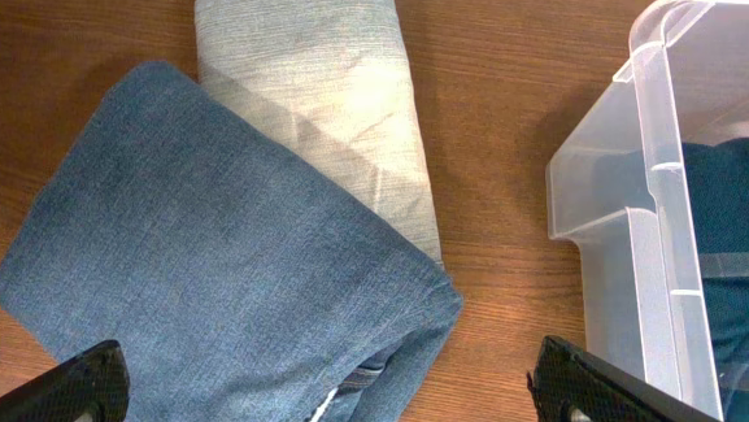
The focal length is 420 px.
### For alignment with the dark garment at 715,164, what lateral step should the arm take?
0.219m right to line up with the dark garment at 715,164.

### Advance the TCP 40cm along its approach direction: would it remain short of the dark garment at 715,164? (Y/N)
N

